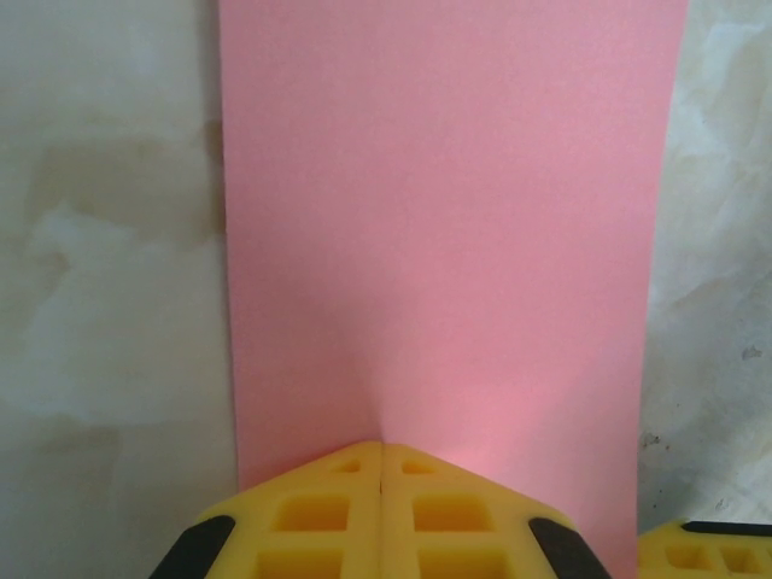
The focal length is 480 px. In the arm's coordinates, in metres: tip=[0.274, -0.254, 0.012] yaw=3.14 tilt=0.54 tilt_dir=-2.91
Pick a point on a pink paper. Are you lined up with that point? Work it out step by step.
Pink paper: at (443, 163)
Spot straight below the gripper: (381, 465)
Error right in the image ~ 0.012 m
Error up in the image ~ 0.057 m
Image right, in the arm's axes = (cos(yaw), sin(yaw)) = (cos(3.14), sin(3.14)) = (-1.000, 0.002)
Image up, in the arm's axes = (-sin(yaw), cos(yaw)) = (-0.002, -1.000)
Move = error right * image right + error up * image up = 0.012 * (-1.000, 0.002) + 0.057 * (-0.002, -1.000) = (-0.012, -0.057) m
Target = tip + move = (0.274, -0.254) + (-0.012, -0.057) = (0.262, -0.311) m
Distance to move = sqrt((-0.012)**2 + (-0.057)**2) = 0.058 m
Lined up (within 0.02 m)? 0.058 >= 0.02, so no
